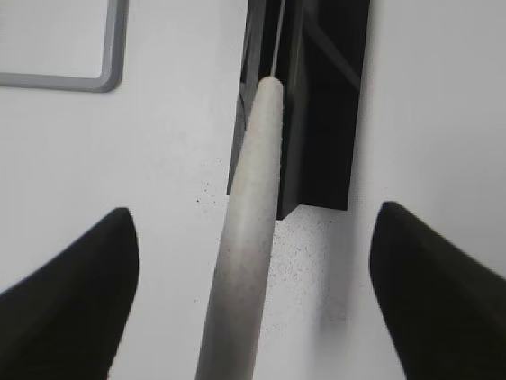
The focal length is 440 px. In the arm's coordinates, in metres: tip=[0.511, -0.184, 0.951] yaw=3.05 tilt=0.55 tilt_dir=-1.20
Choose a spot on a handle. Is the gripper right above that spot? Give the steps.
Handle: at (245, 248)
Spot straight below the gripper: (277, 228)
Error right in the image ~ -0.010 m
Error up in the image ~ -0.006 m
Image right, in the arm's axes = (cos(yaw), sin(yaw)) = (cos(3.05), sin(3.05)) = (-0.996, 0.091)
Image up, in the arm's axes = (-sin(yaw), cos(yaw)) = (-0.091, -0.996)
Move = error right * image right + error up * image up = -0.010 * (-0.996, 0.091) + (-0.006) * (-0.091, -0.996) = (0.011, 0.005) m
Target = tip + move = (0.511, -0.184) + (0.011, 0.005) = (0.522, -0.179) m
Distance to move = sqrt(0.011**2 + 0.005**2) = 0.012 m
Lined up (within 0.02 m)? 0.012 < 0.02, so yes
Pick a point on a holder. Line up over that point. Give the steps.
Holder: at (321, 85)
Spot straight below the gripper: (277, 228)
Error right in the image ~ 0.004 m
Error up in the image ~ 0.073 m
Image right, in the arm's axes = (cos(yaw), sin(yaw)) = (cos(3.05), sin(3.05)) = (-0.996, 0.091)
Image up, in the arm's axes = (-sin(yaw), cos(yaw)) = (-0.091, -0.996)
Move = error right * image right + error up * image up = 0.004 * (-0.996, 0.091) + 0.073 * (-0.091, -0.996) = (-0.011, -0.072) m
Target = tip + move = (0.511, -0.184) + (-0.011, -0.072) = (0.500, -0.256) m
Distance to move = sqrt((-0.011)**2 + (-0.072)**2) = 0.073 m
Lined up before moving (within 0.02 m)? 0.073 >= 0.02, so no
